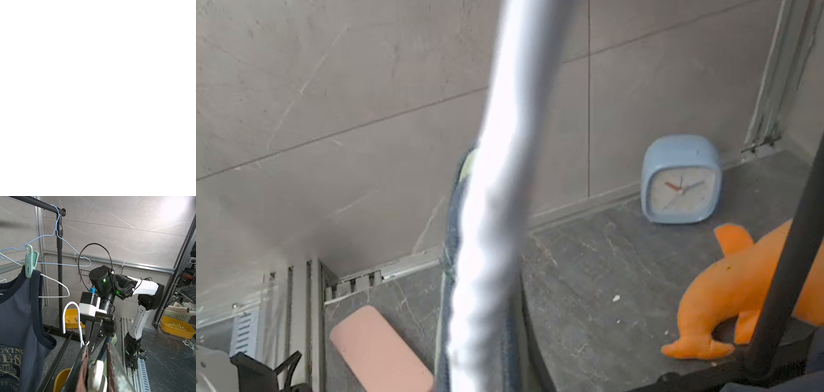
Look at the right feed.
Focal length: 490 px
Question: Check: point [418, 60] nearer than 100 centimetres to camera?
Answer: yes

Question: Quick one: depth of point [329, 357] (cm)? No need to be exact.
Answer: approximately 59 centimetres

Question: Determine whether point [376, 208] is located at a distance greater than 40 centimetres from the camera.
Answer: yes

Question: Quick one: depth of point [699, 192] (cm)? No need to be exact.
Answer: approximately 64 centimetres

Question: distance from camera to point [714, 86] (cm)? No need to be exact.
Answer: approximately 76 centimetres

